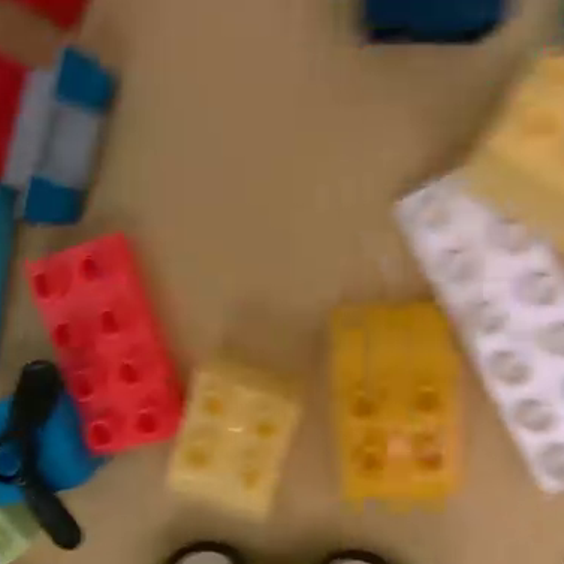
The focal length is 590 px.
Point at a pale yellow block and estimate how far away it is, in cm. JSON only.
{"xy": [235, 437], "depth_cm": 16.7}
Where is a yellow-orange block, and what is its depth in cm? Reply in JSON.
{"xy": [397, 403], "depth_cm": 15.9}
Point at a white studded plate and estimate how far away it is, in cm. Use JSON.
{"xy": [524, 331], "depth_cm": 16.1}
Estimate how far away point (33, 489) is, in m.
0.173
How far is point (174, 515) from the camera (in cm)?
19.9
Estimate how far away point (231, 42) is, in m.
0.162
